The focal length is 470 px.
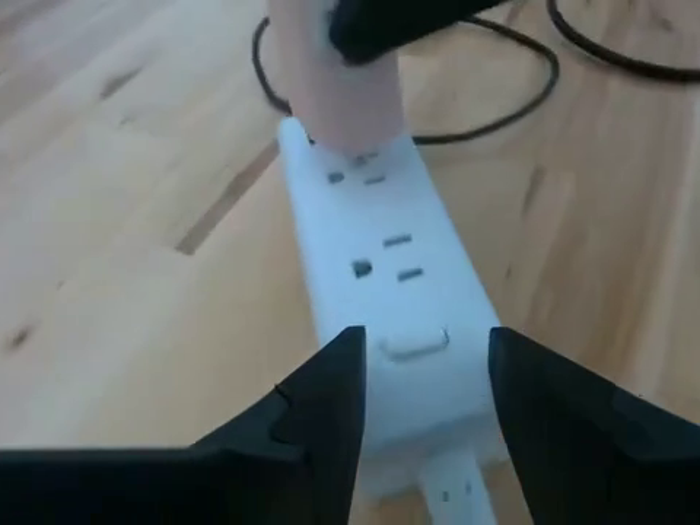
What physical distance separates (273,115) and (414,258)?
192 millimetres

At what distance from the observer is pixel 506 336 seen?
9.5 centimetres

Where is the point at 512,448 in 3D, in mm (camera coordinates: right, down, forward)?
(30, 35, 85)

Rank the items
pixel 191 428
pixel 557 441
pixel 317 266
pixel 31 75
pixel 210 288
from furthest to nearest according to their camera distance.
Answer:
1. pixel 31 75
2. pixel 210 288
3. pixel 191 428
4. pixel 317 266
5. pixel 557 441

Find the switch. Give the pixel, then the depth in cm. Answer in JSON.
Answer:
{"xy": [413, 346], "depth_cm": 11.2}

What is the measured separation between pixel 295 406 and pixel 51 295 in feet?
0.658

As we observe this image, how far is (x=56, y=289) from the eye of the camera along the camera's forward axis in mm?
225

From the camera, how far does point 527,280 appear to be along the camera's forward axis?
19.0 cm

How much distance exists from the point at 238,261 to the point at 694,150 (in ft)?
0.756

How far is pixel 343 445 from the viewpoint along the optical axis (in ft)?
0.250

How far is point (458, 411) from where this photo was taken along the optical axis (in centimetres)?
10.0

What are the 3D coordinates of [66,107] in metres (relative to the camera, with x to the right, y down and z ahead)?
(-0.190, -0.105, 0.332)

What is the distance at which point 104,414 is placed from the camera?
18.1cm

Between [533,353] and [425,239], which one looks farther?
[425,239]

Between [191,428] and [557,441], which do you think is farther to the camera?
[191,428]

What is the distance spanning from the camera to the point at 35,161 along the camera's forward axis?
0.964 feet

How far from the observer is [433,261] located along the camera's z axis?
13.1 cm

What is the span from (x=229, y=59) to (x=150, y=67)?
0.191 feet
